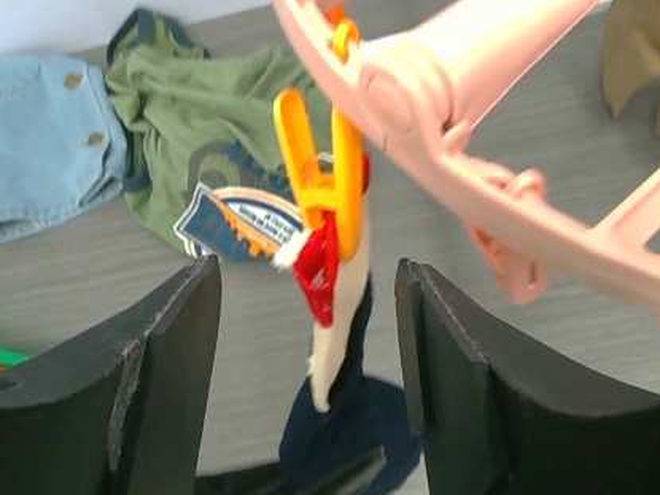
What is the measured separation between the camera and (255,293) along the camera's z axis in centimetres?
61.6

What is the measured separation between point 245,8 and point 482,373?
746mm

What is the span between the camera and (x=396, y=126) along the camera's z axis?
0.153 meters

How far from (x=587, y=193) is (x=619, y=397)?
0.558m

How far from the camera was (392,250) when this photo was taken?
0.604m

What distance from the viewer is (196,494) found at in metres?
0.233

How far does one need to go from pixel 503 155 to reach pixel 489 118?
45 millimetres

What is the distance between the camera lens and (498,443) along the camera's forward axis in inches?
2.96

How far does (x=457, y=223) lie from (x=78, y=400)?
555 mm

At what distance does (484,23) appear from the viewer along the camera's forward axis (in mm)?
148

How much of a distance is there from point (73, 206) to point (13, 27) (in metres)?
0.251

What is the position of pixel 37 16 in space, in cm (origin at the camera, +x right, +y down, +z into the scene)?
(-35.4, -27.9, 72.5)

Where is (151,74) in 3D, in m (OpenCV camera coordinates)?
(-0.188, -0.183, 0.642)

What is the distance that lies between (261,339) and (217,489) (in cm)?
35.9

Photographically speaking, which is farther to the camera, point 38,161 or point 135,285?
point 38,161

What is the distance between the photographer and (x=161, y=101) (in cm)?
64.6

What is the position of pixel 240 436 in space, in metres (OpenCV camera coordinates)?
(-0.080, 0.169, 0.571)

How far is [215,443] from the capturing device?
0.573 metres

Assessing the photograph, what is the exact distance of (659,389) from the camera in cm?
51.7

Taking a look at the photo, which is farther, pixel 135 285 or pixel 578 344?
pixel 135 285

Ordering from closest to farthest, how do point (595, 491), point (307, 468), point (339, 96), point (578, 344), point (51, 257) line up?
point (595, 491) < point (339, 96) < point (307, 468) < point (578, 344) < point (51, 257)

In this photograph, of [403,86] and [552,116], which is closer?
[403,86]

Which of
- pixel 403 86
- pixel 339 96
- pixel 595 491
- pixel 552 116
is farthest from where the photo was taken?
pixel 552 116
